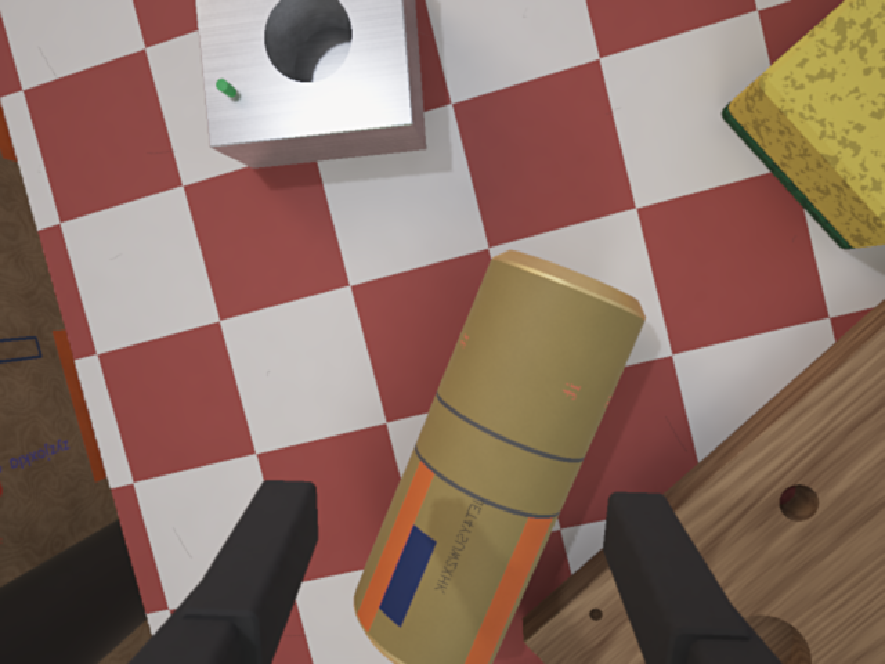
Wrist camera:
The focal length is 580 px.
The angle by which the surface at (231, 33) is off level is 0 degrees.
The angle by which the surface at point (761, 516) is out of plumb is 90 degrees.
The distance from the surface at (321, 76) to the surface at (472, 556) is 17.6 cm.
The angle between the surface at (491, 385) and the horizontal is 25 degrees.
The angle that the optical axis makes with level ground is 83 degrees.
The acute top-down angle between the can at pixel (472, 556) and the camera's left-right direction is 68 degrees.
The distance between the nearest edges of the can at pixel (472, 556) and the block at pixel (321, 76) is 4.9 cm.
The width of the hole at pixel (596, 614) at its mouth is 0.5 cm.
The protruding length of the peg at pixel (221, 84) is 0.6 cm.
